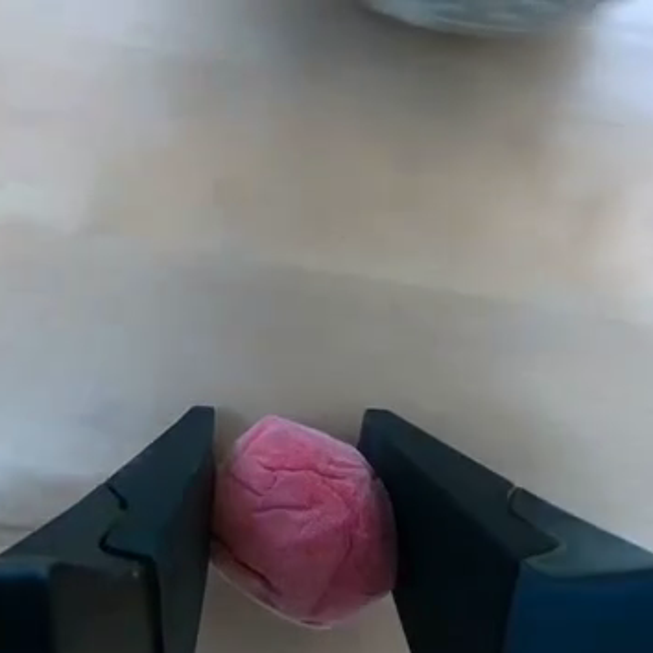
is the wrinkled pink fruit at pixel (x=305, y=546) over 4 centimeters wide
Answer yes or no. No.
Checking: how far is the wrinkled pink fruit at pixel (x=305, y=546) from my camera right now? 8.3 centimeters.
